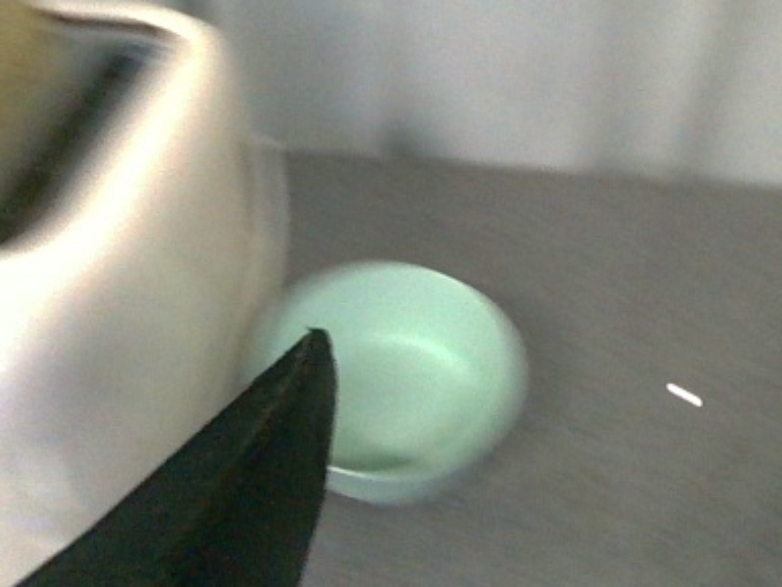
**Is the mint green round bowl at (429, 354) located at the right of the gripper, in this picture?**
no

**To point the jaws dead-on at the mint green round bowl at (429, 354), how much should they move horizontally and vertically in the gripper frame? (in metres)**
0.047 metres to the left / 0.217 metres down

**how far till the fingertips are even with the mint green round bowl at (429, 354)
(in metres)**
approx. 0.249 metres

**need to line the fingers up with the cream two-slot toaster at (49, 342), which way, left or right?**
left

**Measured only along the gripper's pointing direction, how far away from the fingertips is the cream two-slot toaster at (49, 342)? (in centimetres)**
approx. 10.1 centimetres

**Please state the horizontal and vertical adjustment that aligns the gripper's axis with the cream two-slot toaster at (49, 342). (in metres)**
0.138 metres to the left / 0.083 metres down

